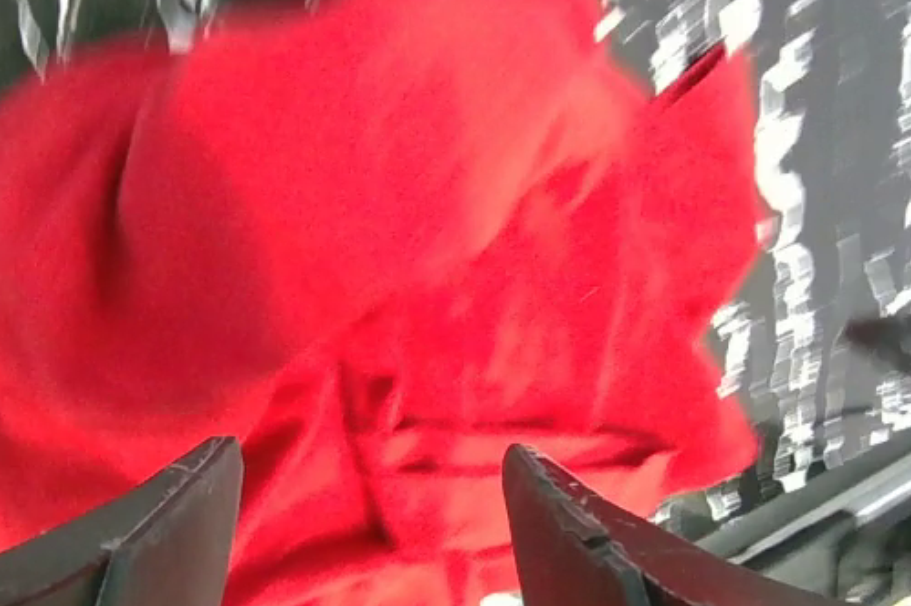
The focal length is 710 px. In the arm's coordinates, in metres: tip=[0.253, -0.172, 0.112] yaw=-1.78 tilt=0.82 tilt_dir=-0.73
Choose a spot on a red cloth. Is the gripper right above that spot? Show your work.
Red cloth: at (384, 236)
Spot straight below the gripper: (270, 401)
Error right in the image ≈ 0.022 m
Error up in the image ≈ 0.048 m
Image right, in the arm's axes = (cos(yaw), sin(yaw)) = (cos(-1.78), sin(-1.78)) = (-0.208, -0.978)
Image up, in the arm's axes = (-sin(yaw), cos(yaw)) = (0.978, -0.208)
Move = error right · image right + error up · image up = 0.022 · (-0.208, -0.978) + 0.048 · (0.978, -0.208) = (0.042, -0.032) m
Goal = tip + move = (0.253, -0.172) + (0.042, -0.032) = (0.295, -0.204) m
Distance to move = √(0.042² + (-0.032)²) = 0.053 m
Lined up (within 0.02 m)? 0.053 ≥ 0.02, so no
